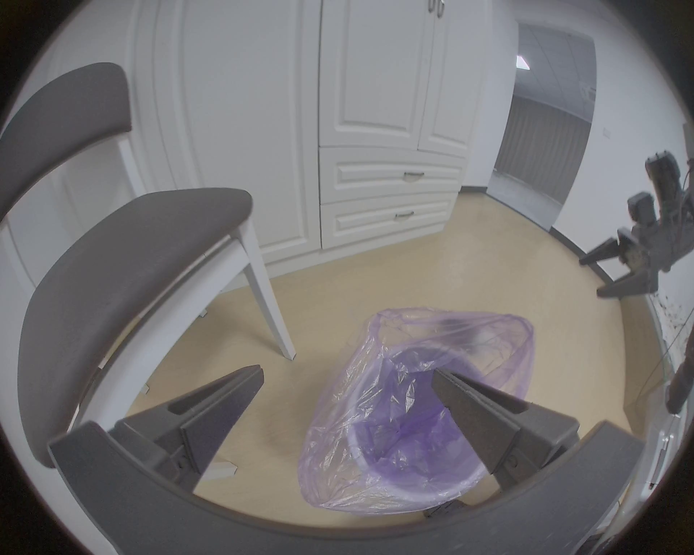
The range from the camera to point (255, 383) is 8 cm.
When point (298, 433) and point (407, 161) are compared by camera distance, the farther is point (407, 161).
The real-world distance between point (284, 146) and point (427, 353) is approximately 58 cm.
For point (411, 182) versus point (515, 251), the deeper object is point (515, 251).
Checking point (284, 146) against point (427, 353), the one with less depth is point (427, 353).
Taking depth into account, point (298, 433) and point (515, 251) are 151 cm apart.
